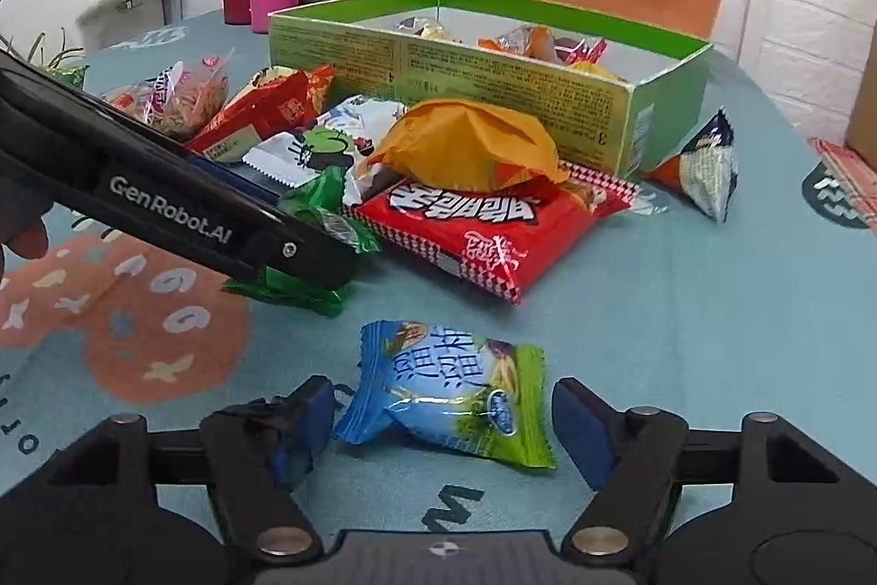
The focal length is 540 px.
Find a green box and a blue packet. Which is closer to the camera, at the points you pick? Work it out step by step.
Green box: pixel (621, 128), depth ≈ 23.4 cm
Blue packet: pixel (461, 391), depth ≈ 14.0 cm
Compare the depths: 14.0 < 23.4
Closer: blue packet
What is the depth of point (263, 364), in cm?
17.4
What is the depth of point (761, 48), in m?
0.633
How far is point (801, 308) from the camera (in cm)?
20.6
